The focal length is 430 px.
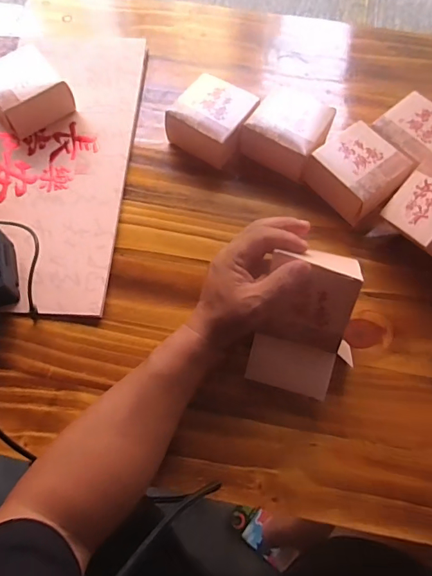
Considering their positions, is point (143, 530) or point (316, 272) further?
point (143, 530)

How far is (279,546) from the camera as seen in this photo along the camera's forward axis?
1009mm

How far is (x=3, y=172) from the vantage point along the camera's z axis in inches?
22.01

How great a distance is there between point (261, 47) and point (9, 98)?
0.368 metres

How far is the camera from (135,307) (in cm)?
49.0

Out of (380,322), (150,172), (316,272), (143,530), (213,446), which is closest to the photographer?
(316,272)

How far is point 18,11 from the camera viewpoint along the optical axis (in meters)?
0.699

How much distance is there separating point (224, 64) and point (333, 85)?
16.6cm

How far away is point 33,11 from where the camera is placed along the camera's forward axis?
2.273 feet

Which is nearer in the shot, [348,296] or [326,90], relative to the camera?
[348,296]

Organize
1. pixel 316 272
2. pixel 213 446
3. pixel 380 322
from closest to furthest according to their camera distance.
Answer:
pixel 316 272
pixel 213 446
pixel 380 322

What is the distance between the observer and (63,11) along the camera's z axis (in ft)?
2.255

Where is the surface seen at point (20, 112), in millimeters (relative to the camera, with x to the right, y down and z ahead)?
(-251, -225, 548)

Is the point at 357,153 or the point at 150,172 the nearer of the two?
the point at 357,153

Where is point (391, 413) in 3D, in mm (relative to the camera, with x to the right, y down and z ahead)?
(183, 131, 448)

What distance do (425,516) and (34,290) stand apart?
1.545 ft

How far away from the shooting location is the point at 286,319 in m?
0.422

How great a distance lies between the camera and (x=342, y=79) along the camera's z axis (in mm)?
623

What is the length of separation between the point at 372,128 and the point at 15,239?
0.460m

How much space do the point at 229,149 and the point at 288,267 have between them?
0.225m

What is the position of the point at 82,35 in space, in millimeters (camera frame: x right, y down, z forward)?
(-204, -387, 654)

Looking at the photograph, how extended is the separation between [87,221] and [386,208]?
35.5 cm

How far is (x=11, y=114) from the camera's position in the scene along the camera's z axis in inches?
21.36
